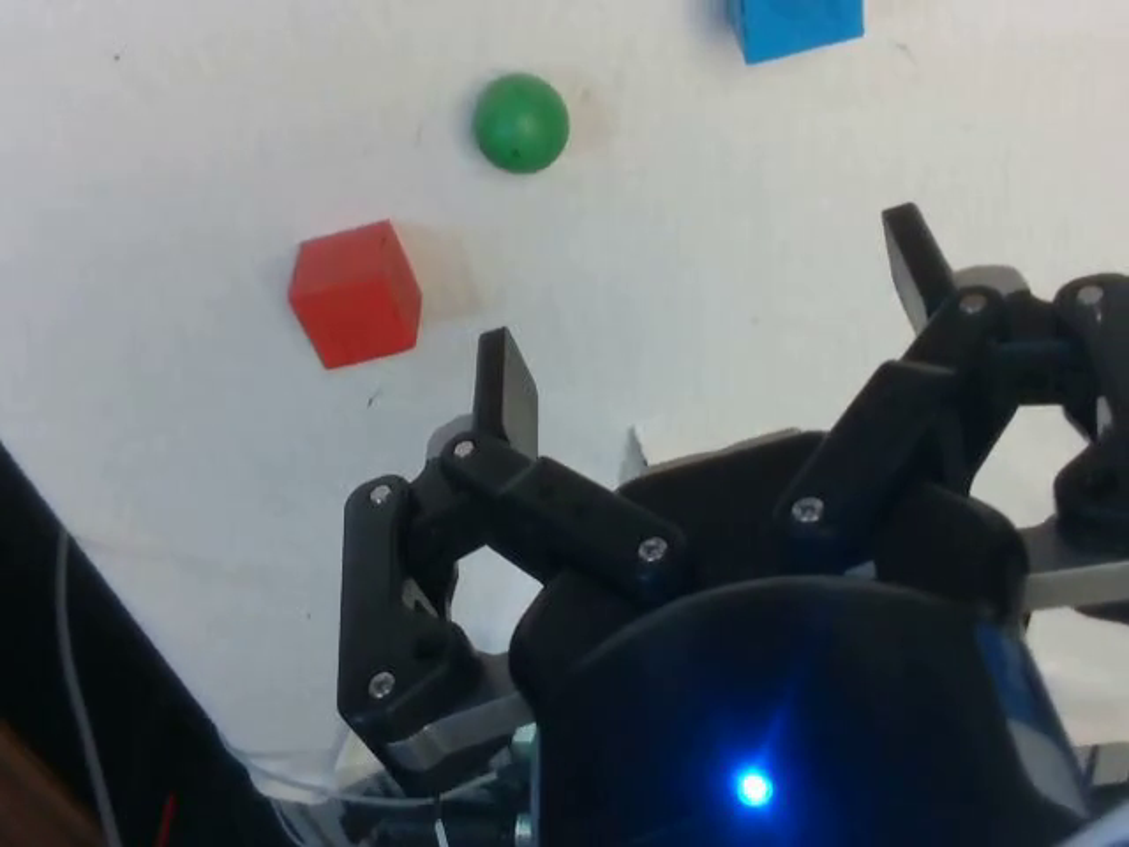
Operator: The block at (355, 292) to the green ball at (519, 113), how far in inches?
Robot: 4.6 inches
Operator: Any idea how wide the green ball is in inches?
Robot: 1.7 inches
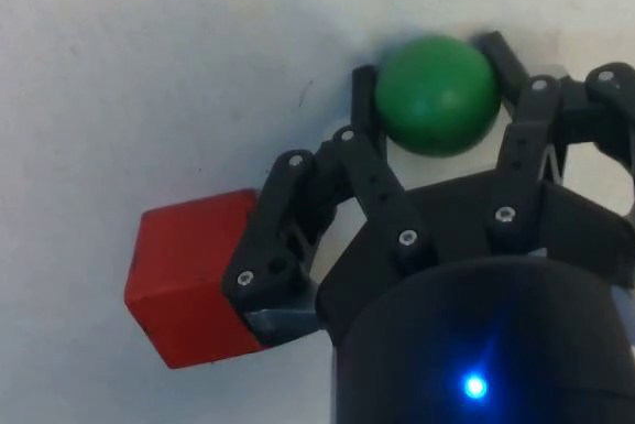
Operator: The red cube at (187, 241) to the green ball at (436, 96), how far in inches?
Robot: 4.7 inches
